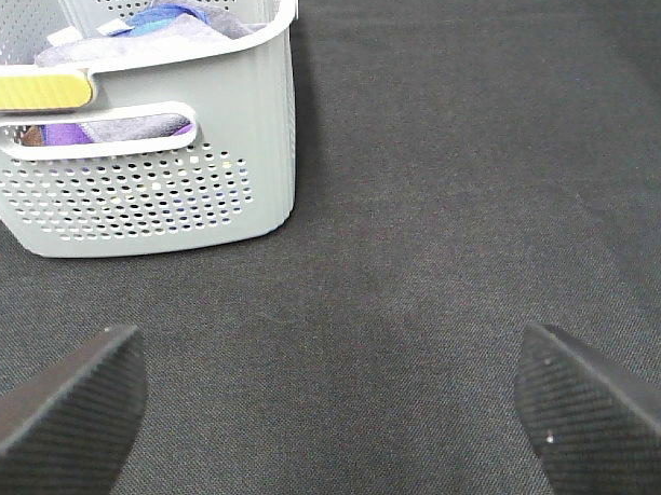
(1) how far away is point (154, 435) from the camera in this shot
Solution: Its depth is about 34.5 centimeters.
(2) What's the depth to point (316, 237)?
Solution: It's roughly 43.5 centimeters from the lens.
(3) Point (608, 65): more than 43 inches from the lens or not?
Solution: no
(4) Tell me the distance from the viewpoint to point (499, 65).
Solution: Its depth is about 57.2 centimeters.
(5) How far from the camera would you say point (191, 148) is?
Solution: Approximately 33.5 centimeters.
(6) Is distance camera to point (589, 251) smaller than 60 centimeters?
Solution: yes
